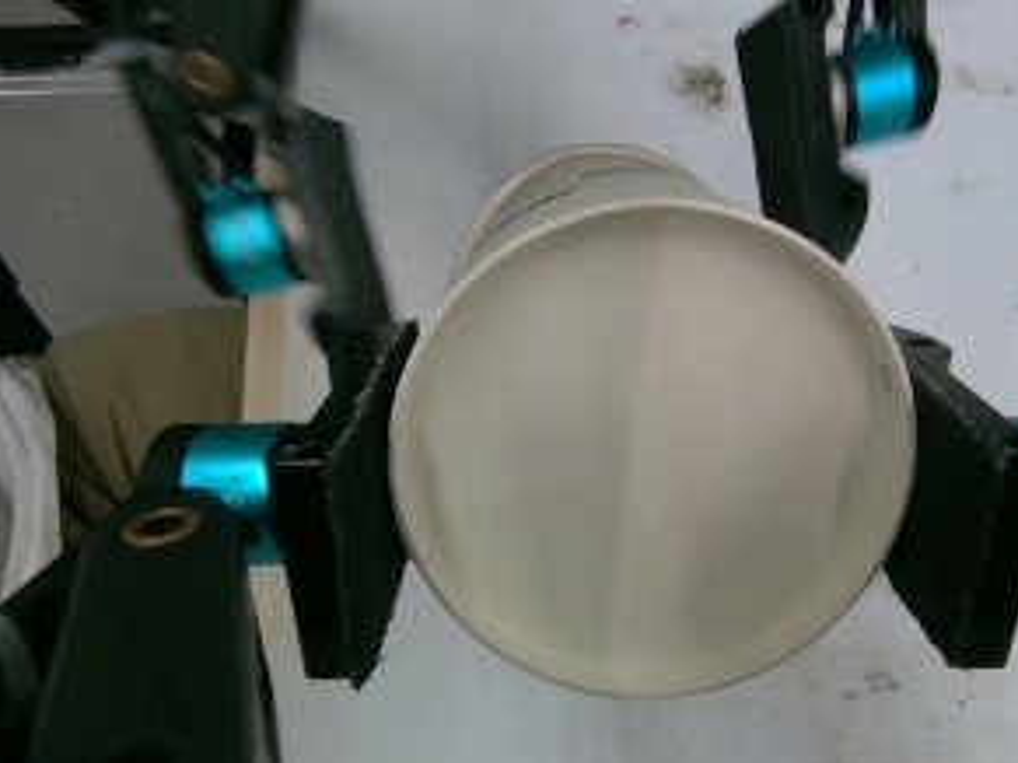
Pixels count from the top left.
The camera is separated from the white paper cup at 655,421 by 8 cm.
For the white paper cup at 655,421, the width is 6 cm.
